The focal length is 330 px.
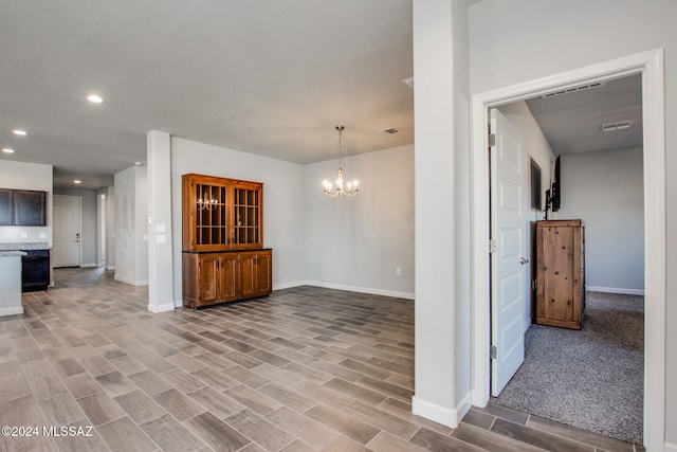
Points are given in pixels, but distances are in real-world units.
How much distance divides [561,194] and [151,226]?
25.0 feet

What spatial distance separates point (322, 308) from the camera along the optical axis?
495 cm

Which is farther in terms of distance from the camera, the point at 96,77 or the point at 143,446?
the point at 96,77

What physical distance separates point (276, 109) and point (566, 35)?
298cm

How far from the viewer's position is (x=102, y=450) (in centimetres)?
174

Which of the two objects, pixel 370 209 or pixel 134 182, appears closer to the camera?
pixel 370 209

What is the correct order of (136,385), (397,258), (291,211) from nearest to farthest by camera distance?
(136,385)
(397,258)
(291,211)

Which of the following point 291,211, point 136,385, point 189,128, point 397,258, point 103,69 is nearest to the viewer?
point 136,385

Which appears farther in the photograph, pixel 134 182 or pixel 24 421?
pixel 134 182

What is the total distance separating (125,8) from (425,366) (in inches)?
119

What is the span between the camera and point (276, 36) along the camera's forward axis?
249 cm

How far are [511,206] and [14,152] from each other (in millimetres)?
7991

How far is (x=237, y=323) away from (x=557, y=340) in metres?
3.69

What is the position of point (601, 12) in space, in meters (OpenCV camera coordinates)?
(1.43, -1.16, 1.77)

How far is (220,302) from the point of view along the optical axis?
5.12 m

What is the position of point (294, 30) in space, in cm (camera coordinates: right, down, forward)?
(-33, -146, 242)

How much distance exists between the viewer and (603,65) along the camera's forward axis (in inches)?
68.7

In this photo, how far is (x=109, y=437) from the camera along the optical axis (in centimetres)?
184

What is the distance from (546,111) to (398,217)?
2.66 metres

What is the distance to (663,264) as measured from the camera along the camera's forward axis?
5.21ft

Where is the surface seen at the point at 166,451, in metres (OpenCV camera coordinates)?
(-0.91, 1.19, 1.72)

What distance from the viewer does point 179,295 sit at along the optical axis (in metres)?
5.12

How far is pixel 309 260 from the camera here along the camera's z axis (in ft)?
23.5
